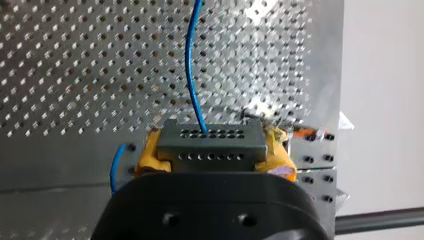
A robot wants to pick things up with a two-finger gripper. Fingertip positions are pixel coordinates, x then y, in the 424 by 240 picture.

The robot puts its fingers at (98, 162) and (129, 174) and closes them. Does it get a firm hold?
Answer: Yes

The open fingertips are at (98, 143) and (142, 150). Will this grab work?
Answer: Yes

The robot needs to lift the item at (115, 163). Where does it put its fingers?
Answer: [[97, 162], [131, 172]]

